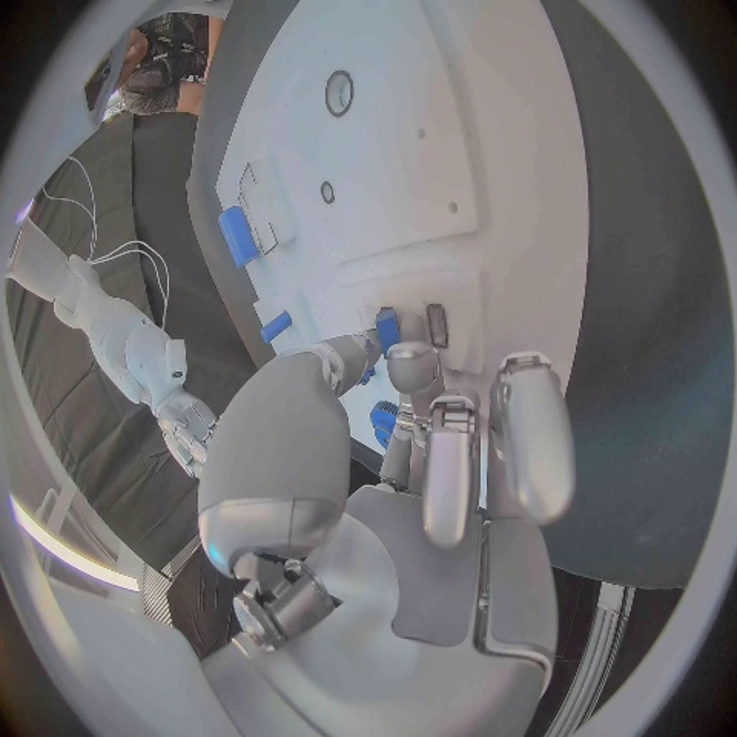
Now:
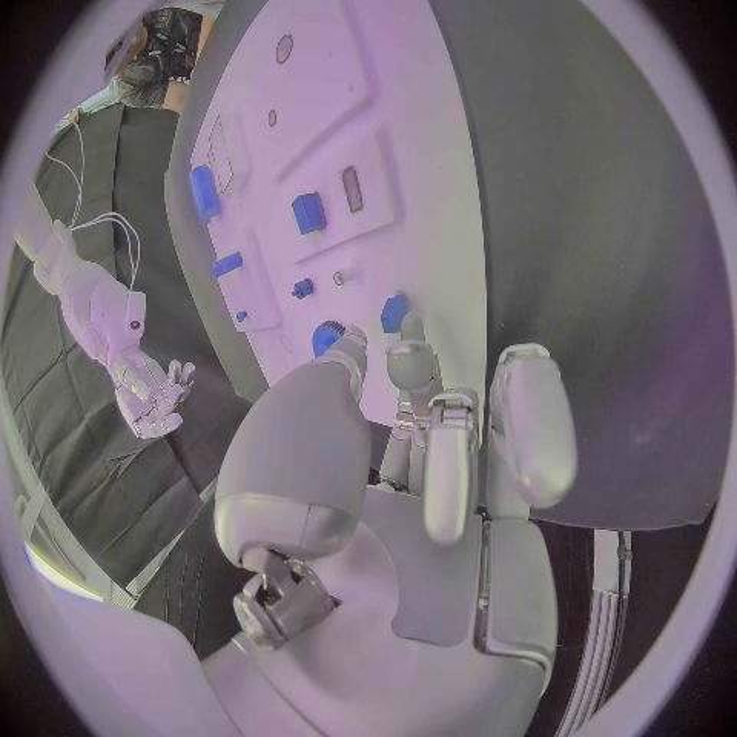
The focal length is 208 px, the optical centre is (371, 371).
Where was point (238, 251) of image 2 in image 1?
[286, 310]
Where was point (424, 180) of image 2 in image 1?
[517, 342]
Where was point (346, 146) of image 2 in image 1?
[435, 277]
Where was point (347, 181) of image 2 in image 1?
[433, 316]
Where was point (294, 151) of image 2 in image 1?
[361, 248]
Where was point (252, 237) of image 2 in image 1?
[303, 302]
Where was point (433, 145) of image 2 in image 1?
[537, 313]
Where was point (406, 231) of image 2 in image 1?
[487, 375]
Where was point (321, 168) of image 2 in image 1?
[399, 284]
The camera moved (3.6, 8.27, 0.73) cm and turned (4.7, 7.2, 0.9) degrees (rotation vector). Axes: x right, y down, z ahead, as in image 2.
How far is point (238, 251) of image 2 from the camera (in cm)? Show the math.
In image 1: (286, 310)
Lens distortion: too large to triangulate
Depth ≈ 21.3 cm
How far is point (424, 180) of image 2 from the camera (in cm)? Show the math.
In image 1: (517, 342)
Lens distortion: too large to triangulate
Depth ≈ 9.9 cm
